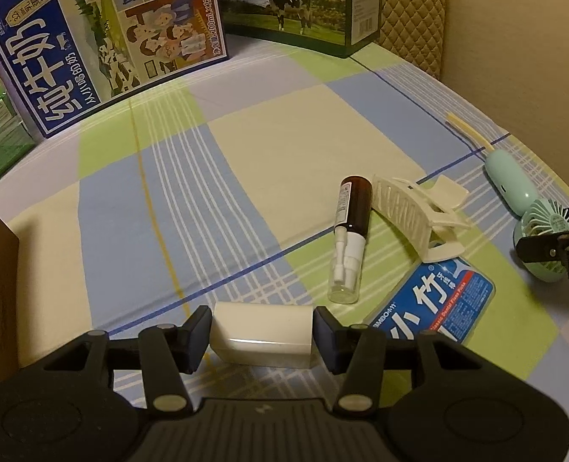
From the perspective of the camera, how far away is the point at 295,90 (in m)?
0.333

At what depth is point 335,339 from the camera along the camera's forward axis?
4.16 inches

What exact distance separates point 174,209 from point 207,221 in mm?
32

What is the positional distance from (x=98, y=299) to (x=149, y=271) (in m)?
0.046

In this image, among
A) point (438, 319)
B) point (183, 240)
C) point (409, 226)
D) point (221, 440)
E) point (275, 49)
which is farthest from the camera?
point (275, 49)

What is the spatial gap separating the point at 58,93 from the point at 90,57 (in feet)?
0.201

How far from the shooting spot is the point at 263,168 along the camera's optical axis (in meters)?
0.264

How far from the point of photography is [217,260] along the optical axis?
215 millimetres

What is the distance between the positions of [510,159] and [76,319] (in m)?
0.383

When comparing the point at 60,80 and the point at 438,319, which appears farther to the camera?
the point at 60,80

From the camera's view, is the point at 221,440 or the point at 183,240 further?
the point at 183,240

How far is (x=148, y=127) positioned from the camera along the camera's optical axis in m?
0.310

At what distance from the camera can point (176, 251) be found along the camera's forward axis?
22.0 centimetres

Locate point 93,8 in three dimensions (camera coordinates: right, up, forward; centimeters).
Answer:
(-20.9, 25.4, 24.0)

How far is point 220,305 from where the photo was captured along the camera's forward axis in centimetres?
15.0

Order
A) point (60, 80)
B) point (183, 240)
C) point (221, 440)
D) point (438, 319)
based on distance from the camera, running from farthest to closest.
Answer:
1. point (60, 80)
2. point (183, 240)
3. point (438, 319)
4. point (221, 440)

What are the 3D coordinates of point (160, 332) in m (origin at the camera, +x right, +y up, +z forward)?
(-0.040, -0.033, 0.093)

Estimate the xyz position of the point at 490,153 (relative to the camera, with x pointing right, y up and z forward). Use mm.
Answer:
(195, 72, 245)

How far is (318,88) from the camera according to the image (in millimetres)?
335

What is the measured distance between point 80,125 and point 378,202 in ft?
1.203

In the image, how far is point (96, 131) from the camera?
1.037 ft

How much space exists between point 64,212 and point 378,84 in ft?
1.215

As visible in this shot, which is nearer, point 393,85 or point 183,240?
point 183,240
